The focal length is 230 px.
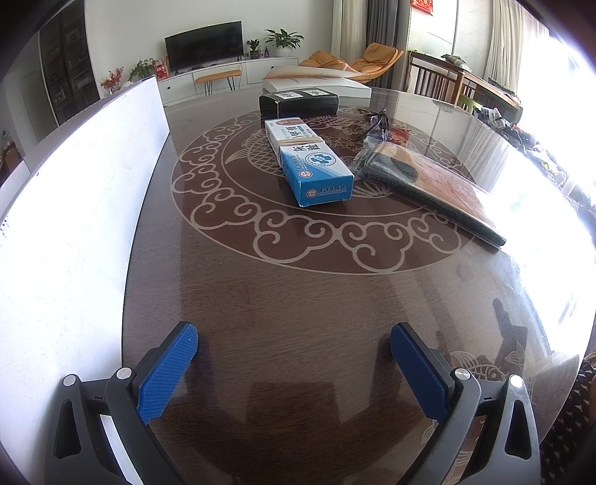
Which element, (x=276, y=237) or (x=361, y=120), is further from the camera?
(x=361, y=120)

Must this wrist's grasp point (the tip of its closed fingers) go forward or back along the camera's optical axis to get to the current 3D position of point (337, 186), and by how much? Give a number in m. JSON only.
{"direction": "forward", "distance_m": 0.022}

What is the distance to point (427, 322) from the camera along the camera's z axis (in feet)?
0.380

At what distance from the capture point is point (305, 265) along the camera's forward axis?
0.459ft

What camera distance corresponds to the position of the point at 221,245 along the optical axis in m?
0.149

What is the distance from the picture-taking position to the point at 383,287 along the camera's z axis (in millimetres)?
130

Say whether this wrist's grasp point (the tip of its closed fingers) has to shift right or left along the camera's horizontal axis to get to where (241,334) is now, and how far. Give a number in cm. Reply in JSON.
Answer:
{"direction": "left", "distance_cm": 2.7}

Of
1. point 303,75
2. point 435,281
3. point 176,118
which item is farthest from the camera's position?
point 303,75

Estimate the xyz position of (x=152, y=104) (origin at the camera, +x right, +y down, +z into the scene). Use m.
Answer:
(-0.174, -0.190, 0.198)

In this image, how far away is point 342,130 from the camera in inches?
10.16

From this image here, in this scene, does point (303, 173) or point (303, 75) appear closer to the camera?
point (303, 173)

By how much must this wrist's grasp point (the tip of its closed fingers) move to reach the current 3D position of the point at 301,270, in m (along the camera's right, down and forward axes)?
(0.006, -0.027, 0.007)

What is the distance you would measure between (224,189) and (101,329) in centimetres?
14.5

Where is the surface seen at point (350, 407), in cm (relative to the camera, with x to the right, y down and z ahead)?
(2.8, 7.3, 9.2)

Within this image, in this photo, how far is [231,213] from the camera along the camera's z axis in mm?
167

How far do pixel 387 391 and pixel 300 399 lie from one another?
1.74 inches

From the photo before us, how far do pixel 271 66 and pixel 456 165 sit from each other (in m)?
2.726

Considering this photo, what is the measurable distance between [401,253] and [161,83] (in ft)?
9.743

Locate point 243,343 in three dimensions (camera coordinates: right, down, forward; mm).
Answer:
(-26, 45, 112)

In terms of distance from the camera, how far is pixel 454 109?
0.463 meters

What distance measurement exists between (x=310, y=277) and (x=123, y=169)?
172 millimetres

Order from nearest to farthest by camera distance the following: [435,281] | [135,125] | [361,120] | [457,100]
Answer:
[435,281] → [135,125] → [361,120] → [457,100]

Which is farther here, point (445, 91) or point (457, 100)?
point (445, 91)

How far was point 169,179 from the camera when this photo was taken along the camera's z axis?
200mm

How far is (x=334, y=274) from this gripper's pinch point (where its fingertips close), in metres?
0.036

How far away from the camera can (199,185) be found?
189mm

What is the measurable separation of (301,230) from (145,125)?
0.699 feet
